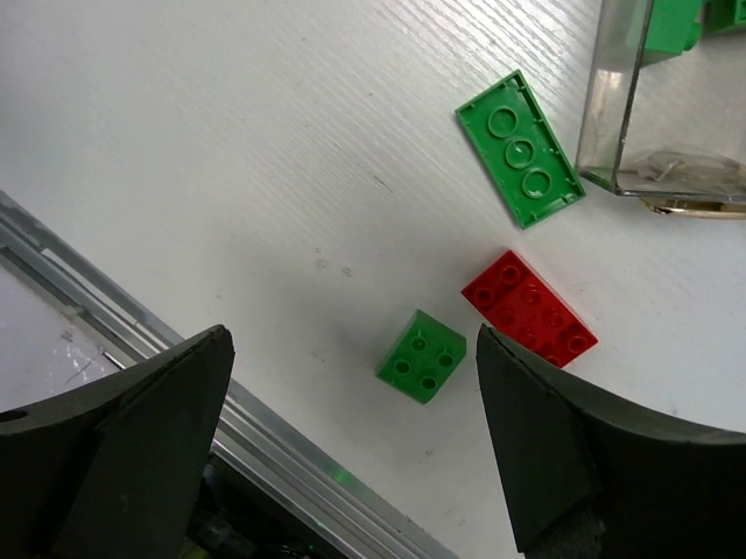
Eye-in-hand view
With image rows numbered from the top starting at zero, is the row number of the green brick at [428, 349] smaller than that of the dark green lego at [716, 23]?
no
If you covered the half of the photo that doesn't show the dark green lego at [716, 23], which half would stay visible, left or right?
right
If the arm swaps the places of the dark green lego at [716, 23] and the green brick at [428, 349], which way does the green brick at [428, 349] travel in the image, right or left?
right
